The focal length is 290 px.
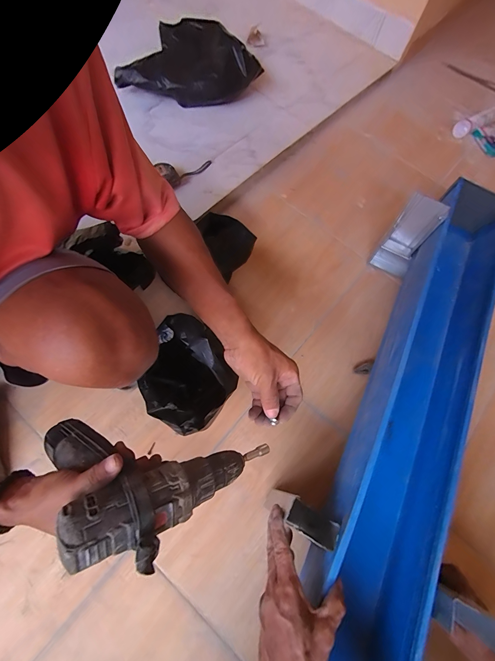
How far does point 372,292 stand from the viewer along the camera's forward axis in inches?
28.03

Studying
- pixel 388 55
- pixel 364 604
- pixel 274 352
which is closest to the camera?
pixel 274 352

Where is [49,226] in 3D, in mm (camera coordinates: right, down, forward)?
(-185, -97, 272)

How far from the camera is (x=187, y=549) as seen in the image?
506mm

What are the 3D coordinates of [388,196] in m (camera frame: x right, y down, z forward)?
(0.391, -0.372, 0.809)

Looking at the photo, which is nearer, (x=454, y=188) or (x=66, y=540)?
(x=66, y=540)

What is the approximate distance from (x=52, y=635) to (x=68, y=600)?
0.045 m

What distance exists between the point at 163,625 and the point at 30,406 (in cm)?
44.7

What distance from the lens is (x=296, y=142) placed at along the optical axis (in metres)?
0.851

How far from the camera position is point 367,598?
45.2cm

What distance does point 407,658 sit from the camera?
1.153ft

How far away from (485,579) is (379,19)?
59.27 inches

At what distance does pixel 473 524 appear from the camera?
55.9 cm

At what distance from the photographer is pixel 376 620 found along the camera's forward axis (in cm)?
41.5

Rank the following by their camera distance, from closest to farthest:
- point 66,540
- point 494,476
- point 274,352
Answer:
point 66,540 < point 274,352 < point 494,476

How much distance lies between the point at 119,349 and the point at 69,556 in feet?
0.521

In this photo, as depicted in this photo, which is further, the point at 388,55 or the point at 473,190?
the point at 388,55

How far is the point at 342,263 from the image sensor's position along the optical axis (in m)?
0.741

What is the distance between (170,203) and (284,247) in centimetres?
42.2

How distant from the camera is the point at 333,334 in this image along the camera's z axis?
2.200 feet

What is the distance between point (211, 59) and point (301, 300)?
699 millimetres

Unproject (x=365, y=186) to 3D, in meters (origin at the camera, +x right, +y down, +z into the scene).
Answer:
(0.336, -0.409, 0.826)

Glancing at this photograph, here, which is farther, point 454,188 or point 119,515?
point 454,188
